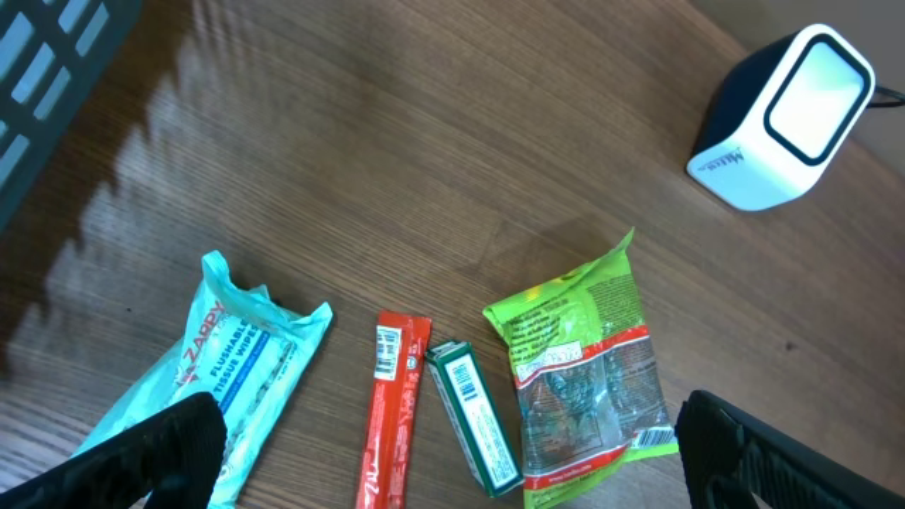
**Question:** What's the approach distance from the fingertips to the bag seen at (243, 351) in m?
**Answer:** Around 0.124 m forward.

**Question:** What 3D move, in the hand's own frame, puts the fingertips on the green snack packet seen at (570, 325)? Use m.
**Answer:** In the end effector's own frame, reaching the green snack packet seen at (570, 325) takes a move of 0.077 m right, 0.103 m down and 0.181 m forward.

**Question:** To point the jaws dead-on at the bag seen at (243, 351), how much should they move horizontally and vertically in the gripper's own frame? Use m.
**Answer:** In the gripper's frame, pointing the fingers straight at the bag seen at (243, 351) calls for a shift of 0.111 m left and 0.080 m down.

